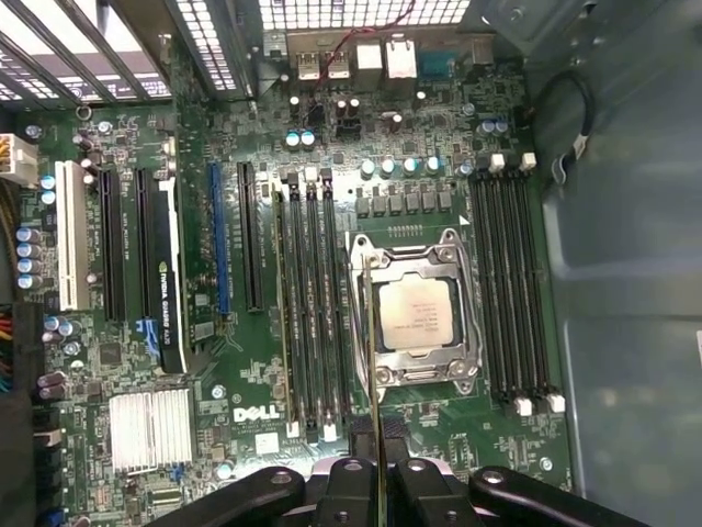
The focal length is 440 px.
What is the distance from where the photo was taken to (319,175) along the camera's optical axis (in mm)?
272

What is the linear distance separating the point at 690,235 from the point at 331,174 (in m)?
0.19

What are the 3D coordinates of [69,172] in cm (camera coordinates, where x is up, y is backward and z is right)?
(5.5, -24.7, -16.1)

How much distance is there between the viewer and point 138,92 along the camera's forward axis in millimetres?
255

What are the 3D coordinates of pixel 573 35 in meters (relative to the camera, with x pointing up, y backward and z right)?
(0.119, -0.219, 0.114)

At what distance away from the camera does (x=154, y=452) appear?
24.4cm

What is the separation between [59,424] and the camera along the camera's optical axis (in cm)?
25.0

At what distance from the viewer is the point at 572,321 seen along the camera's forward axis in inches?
10.30

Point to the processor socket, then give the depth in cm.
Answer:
[417,313], 26.3 cm

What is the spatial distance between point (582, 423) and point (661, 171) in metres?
0.15

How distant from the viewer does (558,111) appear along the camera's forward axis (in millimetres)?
253

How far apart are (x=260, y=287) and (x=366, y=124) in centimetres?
12.3

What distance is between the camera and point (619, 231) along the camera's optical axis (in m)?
0.22

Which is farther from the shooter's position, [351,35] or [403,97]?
[403,97]

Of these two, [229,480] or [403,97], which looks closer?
[229,480]

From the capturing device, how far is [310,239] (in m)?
0.27

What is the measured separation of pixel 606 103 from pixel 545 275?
0.11m
